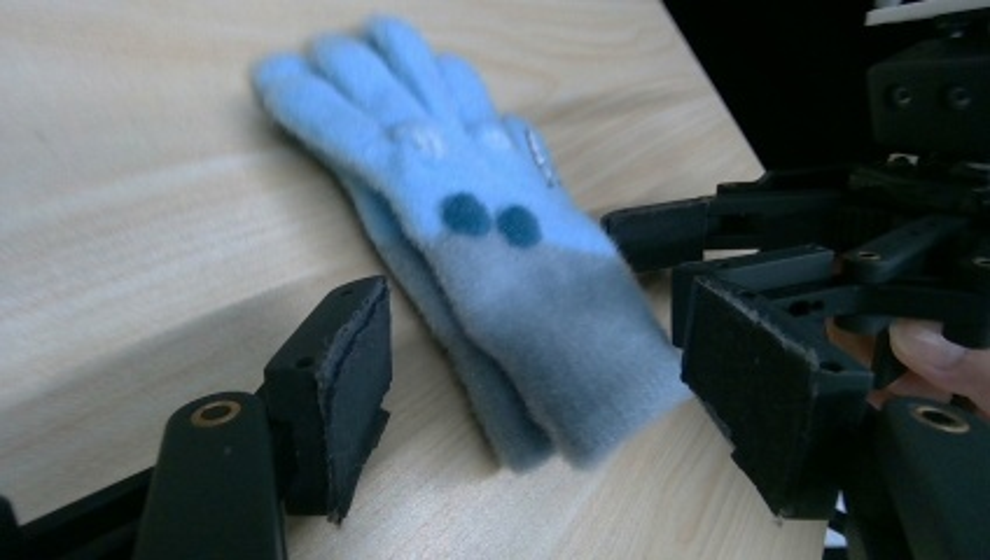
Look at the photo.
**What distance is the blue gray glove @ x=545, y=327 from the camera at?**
12.6 centimeters.

